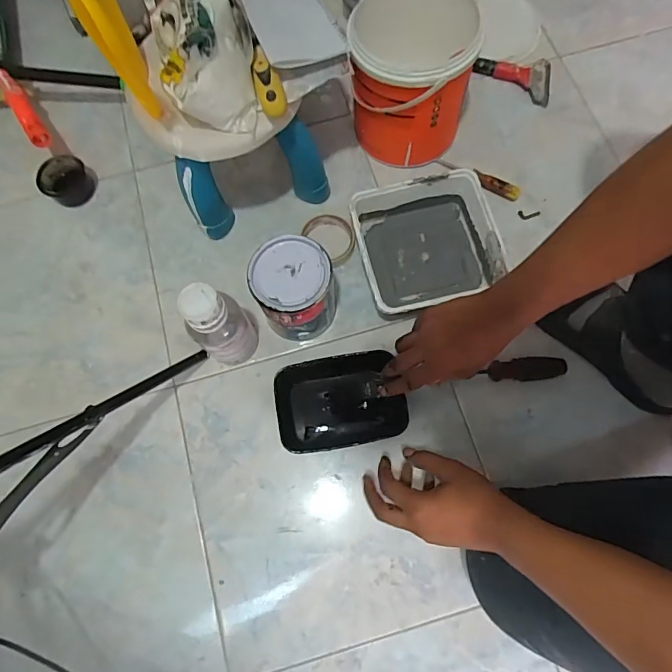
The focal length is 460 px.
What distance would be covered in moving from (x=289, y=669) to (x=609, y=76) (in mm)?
1037

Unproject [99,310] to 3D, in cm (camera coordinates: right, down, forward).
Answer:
(-37.0, -4.0, 72.3)

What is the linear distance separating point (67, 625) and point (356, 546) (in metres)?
0.385

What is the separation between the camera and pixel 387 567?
1.980 feet

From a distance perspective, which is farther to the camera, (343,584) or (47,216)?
(47,216)

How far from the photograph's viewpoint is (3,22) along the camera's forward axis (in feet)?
2.794

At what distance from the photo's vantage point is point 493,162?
2.508ft

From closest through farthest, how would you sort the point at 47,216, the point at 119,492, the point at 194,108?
1. the point at 194,108
2. the point at 119,492
3. the point at 47,216

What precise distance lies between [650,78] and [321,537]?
36.18 inches

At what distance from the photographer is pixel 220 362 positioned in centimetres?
68.6

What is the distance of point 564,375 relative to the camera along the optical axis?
0.652 meters

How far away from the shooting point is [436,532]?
46.9 cm

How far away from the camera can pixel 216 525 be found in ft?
2.050

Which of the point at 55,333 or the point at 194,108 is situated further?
the point at 55,333

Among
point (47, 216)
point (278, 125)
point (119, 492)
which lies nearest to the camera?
point (278, 125)

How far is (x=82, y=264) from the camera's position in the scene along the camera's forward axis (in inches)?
29.69

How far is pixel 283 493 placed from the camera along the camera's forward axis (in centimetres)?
63.1

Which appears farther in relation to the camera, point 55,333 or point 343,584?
point 55,333

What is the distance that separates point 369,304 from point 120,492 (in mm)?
442

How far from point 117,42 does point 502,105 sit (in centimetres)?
60.2

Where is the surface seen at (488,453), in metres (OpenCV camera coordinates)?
(0.212, 0.164, 0.643)

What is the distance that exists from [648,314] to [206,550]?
0.626 m

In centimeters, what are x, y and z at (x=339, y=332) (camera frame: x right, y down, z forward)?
(0.5, -0.6, 70.4)
